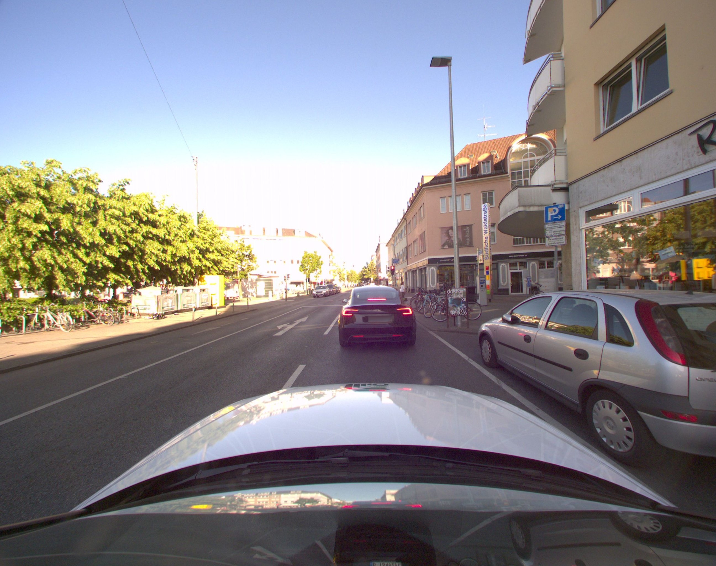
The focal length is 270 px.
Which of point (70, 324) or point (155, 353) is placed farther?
point (70, 324)

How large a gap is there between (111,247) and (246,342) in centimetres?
998

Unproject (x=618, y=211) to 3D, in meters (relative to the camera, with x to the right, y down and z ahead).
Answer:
(7.83, -2.11, 8.19)

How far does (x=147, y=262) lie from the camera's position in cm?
1478

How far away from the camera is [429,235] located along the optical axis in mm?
27280

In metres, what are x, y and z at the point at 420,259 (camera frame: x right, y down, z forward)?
(6.68, -2.54, 30.88)

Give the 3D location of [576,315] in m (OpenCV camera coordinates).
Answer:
(2.28, 0.36, 2.86)

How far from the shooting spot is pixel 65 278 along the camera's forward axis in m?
10.7

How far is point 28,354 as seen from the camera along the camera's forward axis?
23.0 feet

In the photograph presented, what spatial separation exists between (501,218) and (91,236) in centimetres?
1704

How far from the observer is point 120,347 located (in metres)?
7.83

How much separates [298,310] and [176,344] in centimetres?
900

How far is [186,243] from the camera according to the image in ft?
55.3

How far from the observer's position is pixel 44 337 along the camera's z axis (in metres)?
9.24

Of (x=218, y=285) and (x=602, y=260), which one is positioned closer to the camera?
(x=602, y=260)

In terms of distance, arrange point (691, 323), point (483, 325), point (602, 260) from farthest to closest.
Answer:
point (602, 260)
point (483, 325)
point (691, 323)

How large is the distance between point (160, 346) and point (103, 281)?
10.9 metres

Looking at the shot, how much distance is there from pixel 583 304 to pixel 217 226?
2489 cm

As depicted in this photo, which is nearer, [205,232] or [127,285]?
[127,285]

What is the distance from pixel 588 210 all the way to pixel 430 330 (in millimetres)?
5806

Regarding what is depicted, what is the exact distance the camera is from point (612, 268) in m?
7.89

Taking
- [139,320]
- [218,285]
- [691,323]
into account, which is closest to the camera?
[691,323]

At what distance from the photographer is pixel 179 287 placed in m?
16.2
